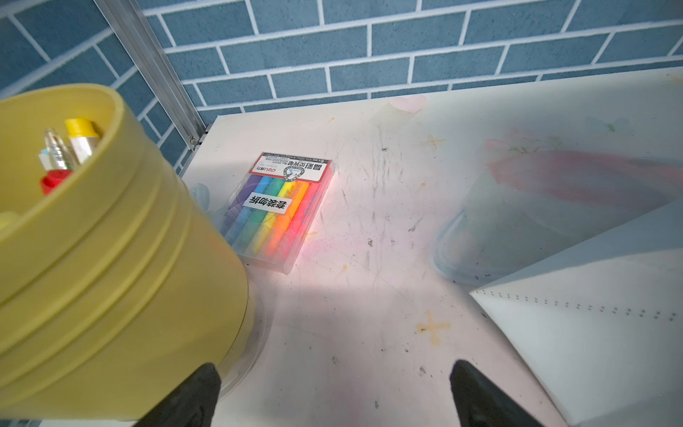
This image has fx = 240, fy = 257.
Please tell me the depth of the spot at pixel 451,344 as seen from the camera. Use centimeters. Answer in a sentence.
The distance between the lens and the spot at pixel 451,344 is 17.0 cm.
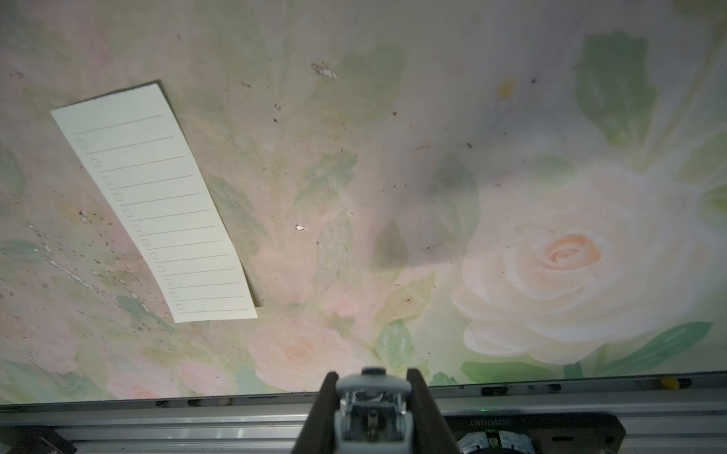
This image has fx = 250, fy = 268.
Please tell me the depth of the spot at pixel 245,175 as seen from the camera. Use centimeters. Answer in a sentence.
The distance between the lens and the spot at pixel 245,175 is 14.3 cm.
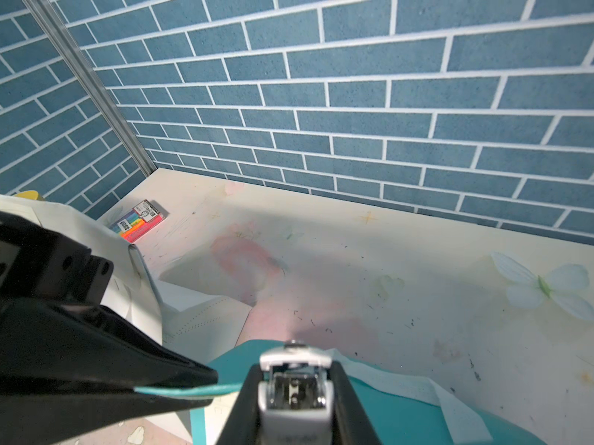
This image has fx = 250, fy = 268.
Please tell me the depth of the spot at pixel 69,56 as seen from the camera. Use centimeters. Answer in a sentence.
The distance between the lens and the spot at pixel 69,56 is 58.8 cm.
